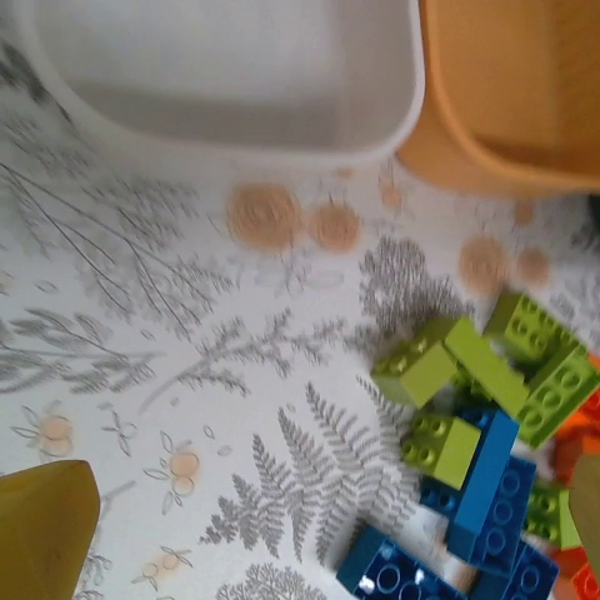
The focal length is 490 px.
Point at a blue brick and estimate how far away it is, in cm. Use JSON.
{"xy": [499, 538], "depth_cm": 26.9}
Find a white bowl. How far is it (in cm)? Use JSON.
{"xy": [183, 86], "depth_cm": 24.4}
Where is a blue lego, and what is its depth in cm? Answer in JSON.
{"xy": [379, 571], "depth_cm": 23.9}
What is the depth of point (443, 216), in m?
0.303
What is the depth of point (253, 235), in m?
0.253
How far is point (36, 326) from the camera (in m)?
0.210
